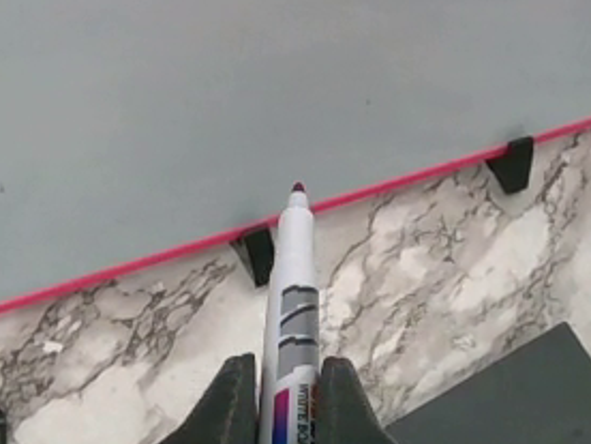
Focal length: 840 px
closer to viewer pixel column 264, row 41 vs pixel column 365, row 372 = pixel column 264, row 41
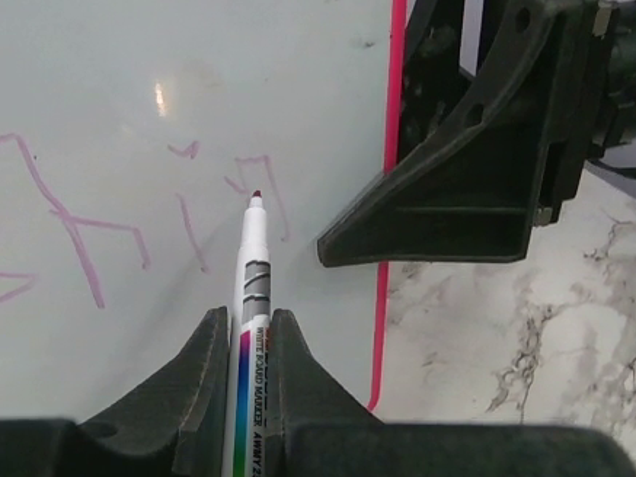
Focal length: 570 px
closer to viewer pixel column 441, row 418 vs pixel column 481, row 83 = pixel column 481, row 83
